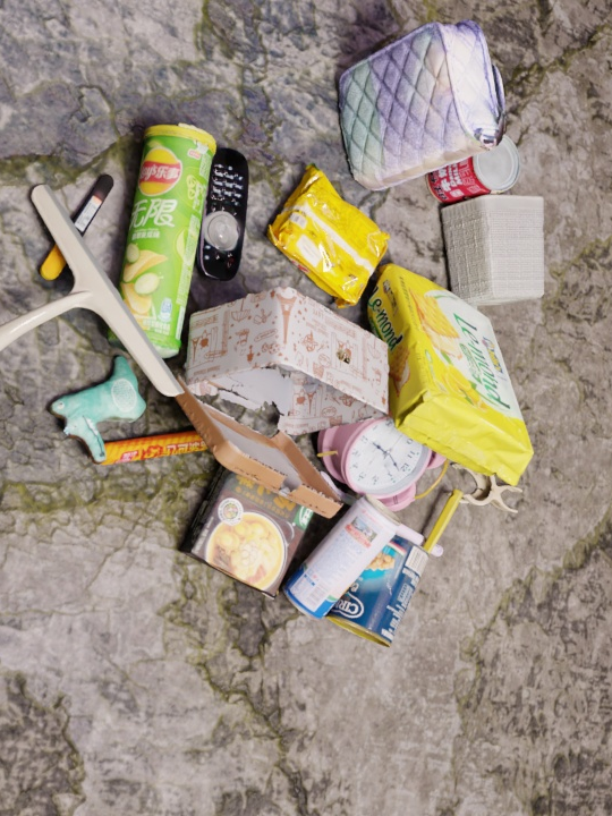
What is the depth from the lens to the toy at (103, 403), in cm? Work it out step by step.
Opposite edges: (63, 432), (137, 380)
Actual span across the view ~ 8.7 cm
Span in the image = sqrt((137 - 63)**2 + (432 - 380)**2) = 90 px
Focal length ~ 1040 px
Distance = focal length * actual span / span in the image = 1040 * 8.7 / 90 = 100.5 cm
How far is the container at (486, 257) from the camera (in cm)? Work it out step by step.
Opposite edges: (492, 195), (492, 305)
Actual span across the view ~ 12.6 cm
Span in the image = 305 - 195 = 110 px
Distance = focal length * actual span / span in the image = 1040 * 12.6 / 110 = 119.1 cm
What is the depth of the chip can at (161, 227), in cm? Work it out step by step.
Opposite edges: (195, 128), (156, 351)
Actual span across the view ~ 22.0 cm
Span in the image = sqrt((195 - 156)**2 + (351 - 128)**2) = 226 px
Distance = focal length * actual span / span in the image = 1040 * 22.0 / 226 = 101.2 cm
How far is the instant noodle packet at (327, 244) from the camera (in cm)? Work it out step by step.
Opposite edges: (288, 198), (370, 276)
Actual span across the view ~ 12.1 cm
Span in the image = sqrt((370 - 288)**2 + (276 - 198)**2) = 113 px
Distance = focal length * actual span / span in the image = 1040 * 12.1 / 113 = 111.4 cm
